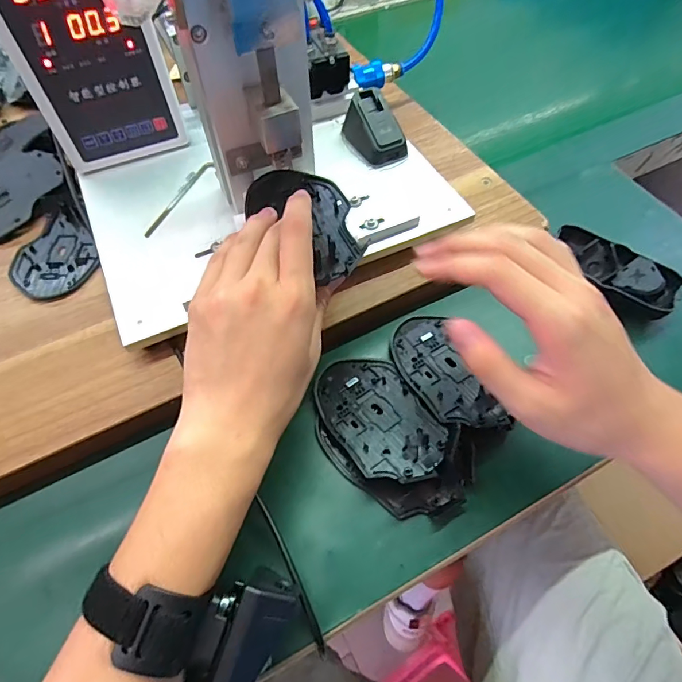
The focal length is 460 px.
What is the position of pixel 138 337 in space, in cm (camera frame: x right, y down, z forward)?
(-14.8, -0.3, 33.4)

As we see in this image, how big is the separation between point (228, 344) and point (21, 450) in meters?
0.182

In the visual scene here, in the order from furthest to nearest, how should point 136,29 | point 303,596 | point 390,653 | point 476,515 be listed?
point 390,653 > point 136,29 > point 476,515 > point 303,596

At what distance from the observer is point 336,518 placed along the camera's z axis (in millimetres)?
313

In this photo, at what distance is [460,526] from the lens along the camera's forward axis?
31.0 centimetres

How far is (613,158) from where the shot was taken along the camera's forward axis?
498 millimetres

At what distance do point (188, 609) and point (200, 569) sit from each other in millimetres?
18

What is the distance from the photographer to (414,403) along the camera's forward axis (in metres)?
0.339

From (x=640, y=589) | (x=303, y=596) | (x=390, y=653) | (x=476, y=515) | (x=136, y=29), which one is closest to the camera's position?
(x=303, y=596)

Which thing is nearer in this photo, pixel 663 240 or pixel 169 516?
pixel 169 516

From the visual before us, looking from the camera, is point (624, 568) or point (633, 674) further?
point (624, 568)

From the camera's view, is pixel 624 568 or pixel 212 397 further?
pixel 624 568

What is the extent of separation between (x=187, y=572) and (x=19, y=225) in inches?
14.33

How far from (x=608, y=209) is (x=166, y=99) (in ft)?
1.436

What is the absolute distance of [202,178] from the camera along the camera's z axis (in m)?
0.414

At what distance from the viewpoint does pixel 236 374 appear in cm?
25.7

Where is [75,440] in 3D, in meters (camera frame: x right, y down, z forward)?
(-0.185, 0.069, 0.319)

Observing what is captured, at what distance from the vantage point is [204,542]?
0.235m

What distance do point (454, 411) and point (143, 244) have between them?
284 mm

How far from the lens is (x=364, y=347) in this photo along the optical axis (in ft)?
1.240

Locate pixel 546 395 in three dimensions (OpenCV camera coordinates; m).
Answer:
(0.107, 0.029, 0.239)

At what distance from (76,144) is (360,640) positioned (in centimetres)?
93.6

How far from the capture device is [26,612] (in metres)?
0.288
